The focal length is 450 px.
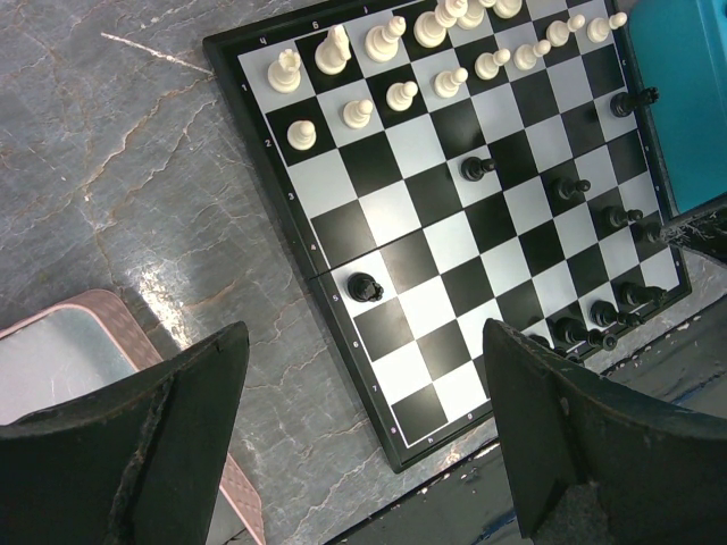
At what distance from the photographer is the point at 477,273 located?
0.294 meters

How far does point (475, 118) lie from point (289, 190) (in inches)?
5.06

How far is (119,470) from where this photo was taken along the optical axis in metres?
0.073

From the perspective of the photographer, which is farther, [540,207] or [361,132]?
[540,207]

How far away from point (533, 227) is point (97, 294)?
268 millimetres

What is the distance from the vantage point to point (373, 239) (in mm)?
270

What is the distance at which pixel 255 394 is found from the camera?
0.893ft

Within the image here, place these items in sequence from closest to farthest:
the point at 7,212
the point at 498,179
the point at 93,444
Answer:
the point at 93,444, the point at 7,212, the point at 498,179

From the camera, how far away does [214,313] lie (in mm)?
261

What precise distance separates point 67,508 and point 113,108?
23.5cm

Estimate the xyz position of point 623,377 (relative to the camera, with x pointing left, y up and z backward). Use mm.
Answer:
(-207, -85, -362)

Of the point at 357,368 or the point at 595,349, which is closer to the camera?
the point at 357,368

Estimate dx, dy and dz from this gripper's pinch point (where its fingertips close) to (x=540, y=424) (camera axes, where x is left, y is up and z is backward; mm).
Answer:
(-40, -14, 50)

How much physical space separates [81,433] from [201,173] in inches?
8.42

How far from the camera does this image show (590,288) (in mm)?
324

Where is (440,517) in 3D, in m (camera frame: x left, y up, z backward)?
(-0.050, -0.175, -0.318)

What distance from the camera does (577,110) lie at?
1.013ft

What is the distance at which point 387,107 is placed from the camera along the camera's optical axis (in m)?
0.266

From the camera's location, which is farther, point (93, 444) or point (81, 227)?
point (81, 227)

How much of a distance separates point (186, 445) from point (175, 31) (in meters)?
0.235

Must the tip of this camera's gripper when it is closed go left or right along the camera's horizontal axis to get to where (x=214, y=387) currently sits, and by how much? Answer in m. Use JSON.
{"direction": "left", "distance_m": 0.038}

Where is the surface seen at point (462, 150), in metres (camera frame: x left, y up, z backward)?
(-0.059, 0.078, -0.283)

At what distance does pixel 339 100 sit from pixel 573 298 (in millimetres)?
212

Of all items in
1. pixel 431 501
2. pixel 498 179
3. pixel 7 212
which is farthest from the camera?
pixel 431 501

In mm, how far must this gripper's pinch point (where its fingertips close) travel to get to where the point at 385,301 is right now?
128

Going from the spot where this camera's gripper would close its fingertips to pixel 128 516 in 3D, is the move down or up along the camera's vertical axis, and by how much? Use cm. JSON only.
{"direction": "down", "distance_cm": 2.2}

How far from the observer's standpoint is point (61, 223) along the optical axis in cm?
23.4
